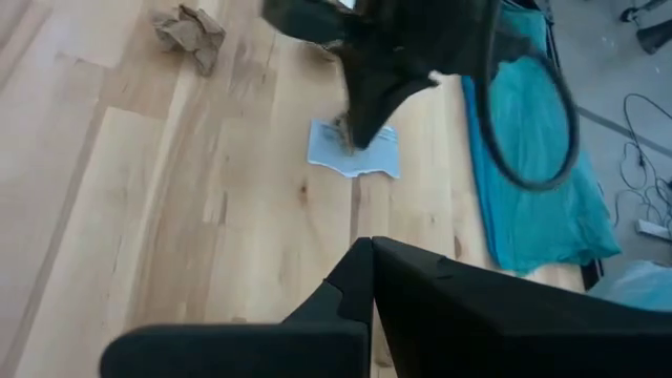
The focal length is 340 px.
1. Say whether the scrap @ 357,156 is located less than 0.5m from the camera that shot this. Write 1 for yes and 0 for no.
1
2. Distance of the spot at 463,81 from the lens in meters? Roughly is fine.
0.47m
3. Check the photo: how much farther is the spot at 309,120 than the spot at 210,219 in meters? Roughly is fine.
0.07m
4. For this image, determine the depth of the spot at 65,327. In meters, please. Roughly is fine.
0.22m
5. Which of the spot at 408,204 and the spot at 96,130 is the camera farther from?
the spot at 408,204
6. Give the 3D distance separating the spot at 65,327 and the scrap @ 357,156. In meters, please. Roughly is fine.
0.27m
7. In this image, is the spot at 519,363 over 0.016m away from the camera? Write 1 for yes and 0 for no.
1
